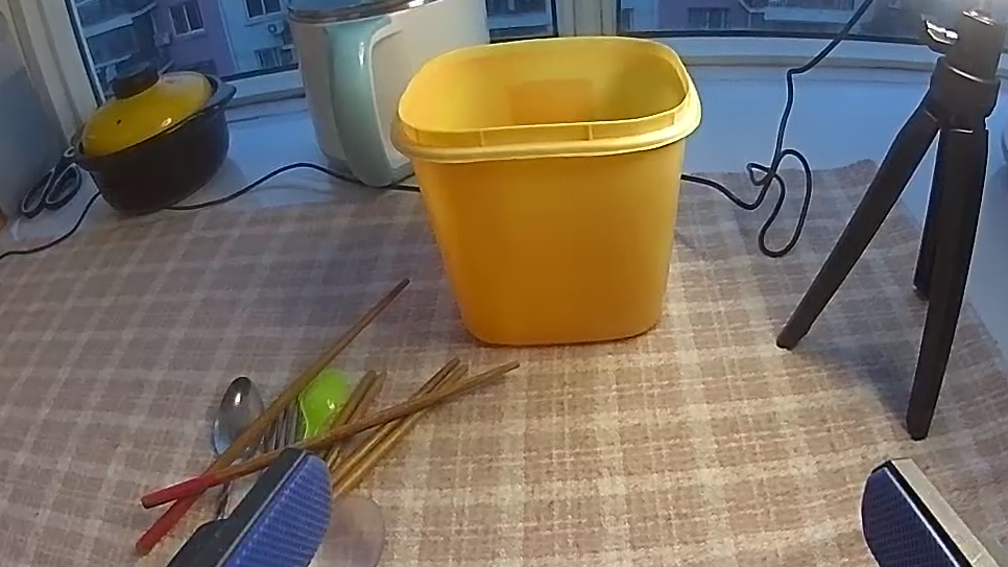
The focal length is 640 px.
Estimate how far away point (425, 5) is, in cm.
44.0
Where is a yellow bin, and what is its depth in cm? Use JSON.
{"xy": [548, 151], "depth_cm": 26.5}
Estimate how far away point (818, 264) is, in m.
0.410
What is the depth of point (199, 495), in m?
0.274
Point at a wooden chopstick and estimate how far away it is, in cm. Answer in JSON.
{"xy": [189, 487], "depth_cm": 26.6}
